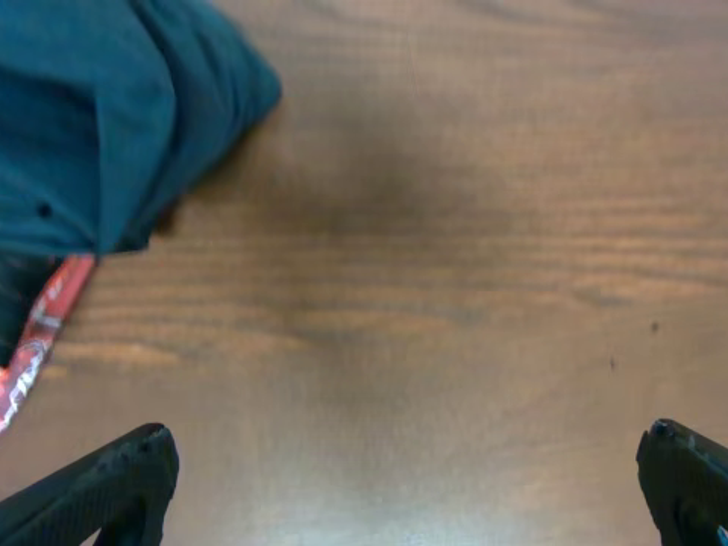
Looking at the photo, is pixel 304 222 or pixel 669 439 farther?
pixel 304 222

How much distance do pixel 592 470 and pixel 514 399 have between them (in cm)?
6.0

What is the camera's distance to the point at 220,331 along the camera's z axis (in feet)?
0.970

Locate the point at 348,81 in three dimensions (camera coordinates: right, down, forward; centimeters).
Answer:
(-1.0, -13.2, 34.1)

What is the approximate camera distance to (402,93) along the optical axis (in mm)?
339

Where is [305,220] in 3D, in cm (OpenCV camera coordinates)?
(-3.6, -3.3, 31.4)

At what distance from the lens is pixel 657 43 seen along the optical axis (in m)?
0.351

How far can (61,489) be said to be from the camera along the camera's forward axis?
2.84 inches

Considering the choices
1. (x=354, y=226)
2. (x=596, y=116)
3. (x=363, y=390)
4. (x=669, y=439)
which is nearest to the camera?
(x=669, y=439)

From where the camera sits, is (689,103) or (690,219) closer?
(690,219)

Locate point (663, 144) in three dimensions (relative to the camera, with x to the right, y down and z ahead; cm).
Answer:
(21.2, -9.1, 32.9)

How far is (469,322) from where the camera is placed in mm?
296

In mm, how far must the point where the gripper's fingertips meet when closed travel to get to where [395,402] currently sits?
194

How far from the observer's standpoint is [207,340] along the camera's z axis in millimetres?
294

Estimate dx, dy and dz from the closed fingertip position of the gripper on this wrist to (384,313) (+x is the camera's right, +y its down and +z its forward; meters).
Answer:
(0.005, -0.010, 0.204)

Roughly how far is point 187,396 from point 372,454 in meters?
0.109

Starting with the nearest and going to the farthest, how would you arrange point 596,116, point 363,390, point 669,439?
point 669,439
point 363,390
point 596,116

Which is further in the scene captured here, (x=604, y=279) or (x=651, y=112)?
(x=651, y=112)

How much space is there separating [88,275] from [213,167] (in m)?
0.097

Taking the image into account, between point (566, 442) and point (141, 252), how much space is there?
0.276 meters

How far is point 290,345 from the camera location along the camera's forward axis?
29.3 centimetres

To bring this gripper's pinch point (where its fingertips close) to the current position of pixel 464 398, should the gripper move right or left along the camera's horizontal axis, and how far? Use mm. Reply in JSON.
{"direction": "right", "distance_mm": 51}

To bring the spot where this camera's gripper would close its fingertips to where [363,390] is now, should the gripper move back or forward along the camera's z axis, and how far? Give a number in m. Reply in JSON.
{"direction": "forward", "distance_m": 0.191}

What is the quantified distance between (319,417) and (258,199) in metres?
0.139

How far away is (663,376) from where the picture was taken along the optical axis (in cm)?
28.6

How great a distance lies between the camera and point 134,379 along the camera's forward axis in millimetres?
289

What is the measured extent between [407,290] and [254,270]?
9.3cm
